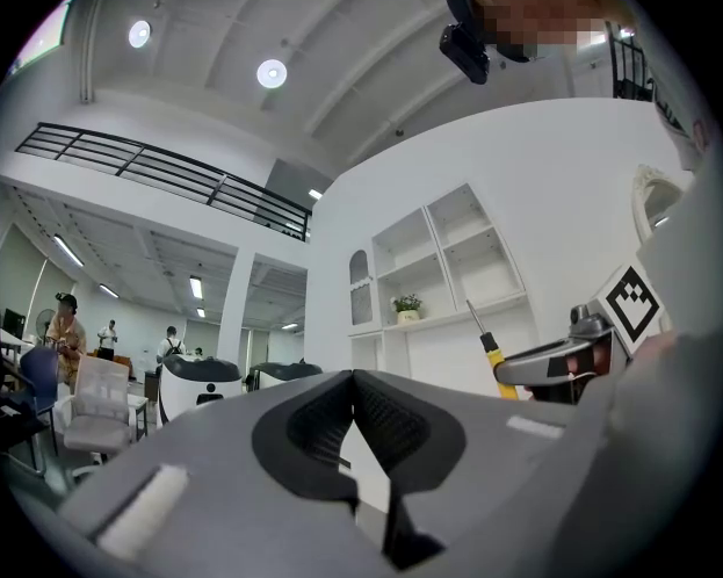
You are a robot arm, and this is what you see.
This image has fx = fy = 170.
Report the depth value at point column 498, row 196. (in m) No need to be exact.
Answer:
0.9 m.
Please identify which of the screwdriver seen at column 493, row 359 and point column 288, row 176 is nearest the camera.
Answer:
The screwdriver seen at column 493, row 359.
Camera distance of point column 324, row 271? (in m) No need to be exact.
Answer:
2.1 m.
Give me the depth of point column 310, row 235. (in m) No need to be exact.
Answer:
2.8 m.
Is the distance from the camera to point column 269, row 246 greater than the distance to point column 331, row 209?
Answer:
No.
Less than 2 m between the lens and point column 303, row 222?
Answer:
No.
